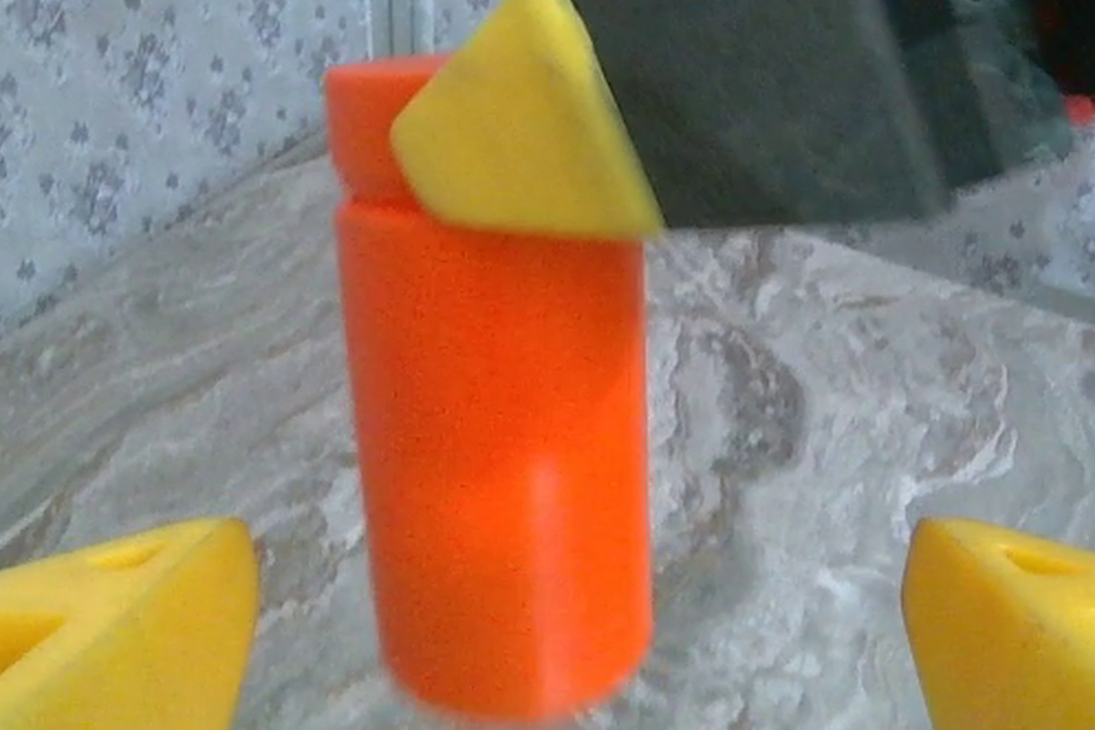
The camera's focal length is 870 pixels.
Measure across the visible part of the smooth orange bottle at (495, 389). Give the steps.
Physical size ≈ 4.8 cm
Opposite edges: (353, 400), (643, 379)
Size in pixels = √((643 - 353)² + (400 - 379)²) = 291 px
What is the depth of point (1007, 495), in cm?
45.8
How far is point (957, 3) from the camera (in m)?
0.099
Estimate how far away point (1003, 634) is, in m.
0.069
